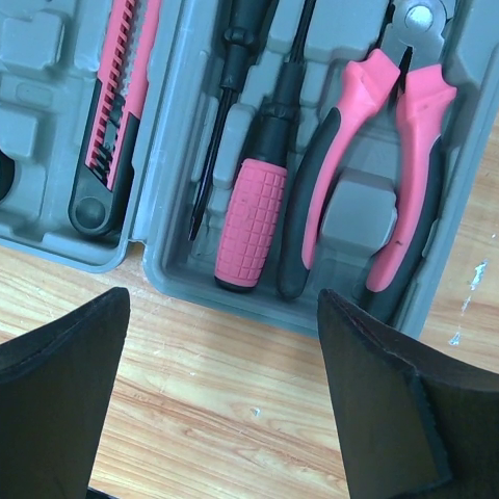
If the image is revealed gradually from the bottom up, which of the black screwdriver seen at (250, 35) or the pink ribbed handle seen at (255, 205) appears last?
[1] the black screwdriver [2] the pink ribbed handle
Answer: [1] the black screwdriver
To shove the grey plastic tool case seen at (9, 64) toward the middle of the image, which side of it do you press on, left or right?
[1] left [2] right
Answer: [1] left
